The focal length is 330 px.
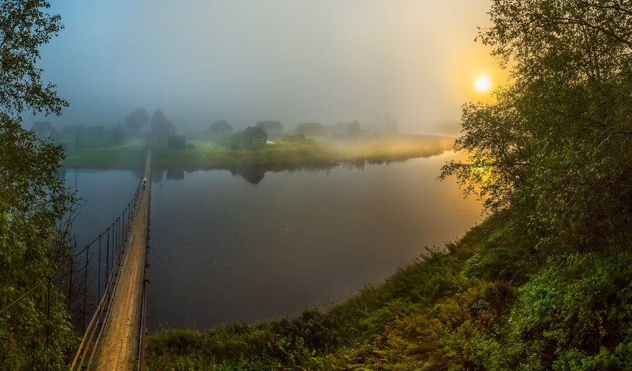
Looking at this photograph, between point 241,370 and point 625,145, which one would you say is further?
point 241,370

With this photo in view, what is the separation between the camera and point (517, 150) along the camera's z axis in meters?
16.6

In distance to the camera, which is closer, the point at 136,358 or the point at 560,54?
the point at 560,54

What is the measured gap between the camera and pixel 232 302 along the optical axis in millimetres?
26179

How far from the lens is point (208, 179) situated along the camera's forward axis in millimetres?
73909

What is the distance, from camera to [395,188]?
2814 inches

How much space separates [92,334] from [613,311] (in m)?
15.5

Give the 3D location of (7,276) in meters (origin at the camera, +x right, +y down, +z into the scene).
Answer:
(-8.52, 2.50, 8.30)

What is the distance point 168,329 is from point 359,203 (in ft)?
139

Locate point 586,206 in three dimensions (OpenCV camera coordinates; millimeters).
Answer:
(5369, 392, 7384)

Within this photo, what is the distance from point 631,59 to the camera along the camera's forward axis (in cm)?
825

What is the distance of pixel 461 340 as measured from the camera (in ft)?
35.8

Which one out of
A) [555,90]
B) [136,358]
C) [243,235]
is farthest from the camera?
[243,235]

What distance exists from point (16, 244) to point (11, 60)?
18.1ft

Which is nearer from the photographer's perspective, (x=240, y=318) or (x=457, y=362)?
(x=457, y=362)

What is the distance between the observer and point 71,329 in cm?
1084

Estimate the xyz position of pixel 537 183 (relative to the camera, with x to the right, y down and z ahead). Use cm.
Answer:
(531, -9, 874)

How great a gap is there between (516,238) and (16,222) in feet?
55.8

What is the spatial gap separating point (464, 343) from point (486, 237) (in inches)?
527

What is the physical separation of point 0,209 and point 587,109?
1519 centimetres

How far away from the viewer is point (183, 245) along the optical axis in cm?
3609

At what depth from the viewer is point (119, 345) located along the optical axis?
46.8 feet

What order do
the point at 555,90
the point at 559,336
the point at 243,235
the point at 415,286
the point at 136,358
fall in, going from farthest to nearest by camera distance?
the point at 243,235 → the point at 415,286 → the point at 136,358 → the point at 555,90 → the point at 559,336
